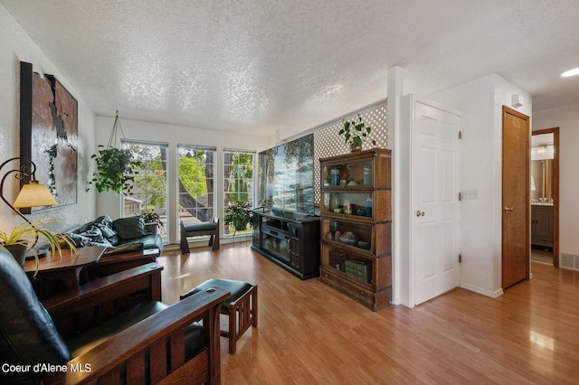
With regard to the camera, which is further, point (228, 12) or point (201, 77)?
point (201, 77)

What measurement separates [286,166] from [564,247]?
4.55 metres

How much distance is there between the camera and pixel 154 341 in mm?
949

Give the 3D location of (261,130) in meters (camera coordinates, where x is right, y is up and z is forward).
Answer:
(-0.63, 1.41, 5.23)

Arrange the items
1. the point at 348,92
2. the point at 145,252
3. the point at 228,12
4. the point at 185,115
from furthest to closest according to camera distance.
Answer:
1. the point at 185,115
2. the point at 348,92
3. the point at 145,252
4. the point at 228,12

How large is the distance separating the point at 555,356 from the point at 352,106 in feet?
11.1

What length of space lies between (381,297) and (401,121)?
74.3 inches

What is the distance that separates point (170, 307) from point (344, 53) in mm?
2449

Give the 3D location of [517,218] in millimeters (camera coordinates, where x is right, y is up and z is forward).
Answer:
(2926, -332, 2955)

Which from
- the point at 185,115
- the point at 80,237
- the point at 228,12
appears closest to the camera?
the point at 228,12

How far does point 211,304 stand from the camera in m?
1.20

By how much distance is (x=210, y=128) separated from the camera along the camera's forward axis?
16.7ft

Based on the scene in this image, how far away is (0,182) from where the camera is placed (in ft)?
5.16

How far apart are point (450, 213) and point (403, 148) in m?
1.10

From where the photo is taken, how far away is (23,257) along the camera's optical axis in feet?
4.32

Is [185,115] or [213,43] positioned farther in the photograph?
[185,115]

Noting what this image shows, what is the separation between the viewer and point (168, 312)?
43.8 inches

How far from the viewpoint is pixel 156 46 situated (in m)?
2.09

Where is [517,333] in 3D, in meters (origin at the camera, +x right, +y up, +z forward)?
(1.95, -1.21, 1.97)

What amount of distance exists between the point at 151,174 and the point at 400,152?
180 inches

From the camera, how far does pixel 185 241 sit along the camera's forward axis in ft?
14.6

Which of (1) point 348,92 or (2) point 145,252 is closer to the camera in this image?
(2) point 145,252

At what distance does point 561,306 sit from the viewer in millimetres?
2400
